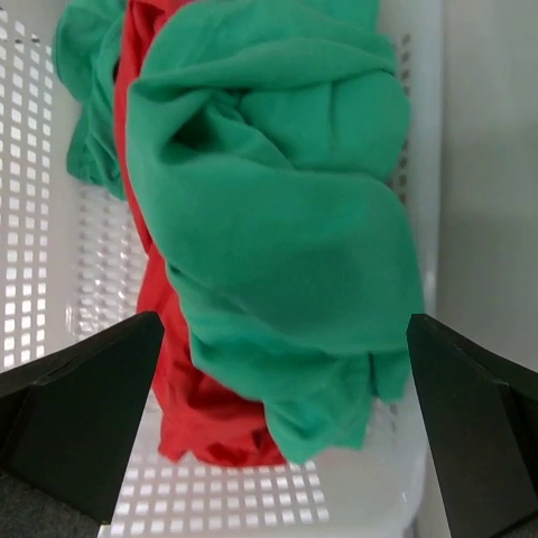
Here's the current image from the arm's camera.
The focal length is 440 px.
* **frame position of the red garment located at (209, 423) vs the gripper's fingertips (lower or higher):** Lower.
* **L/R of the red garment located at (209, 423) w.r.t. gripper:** Left.
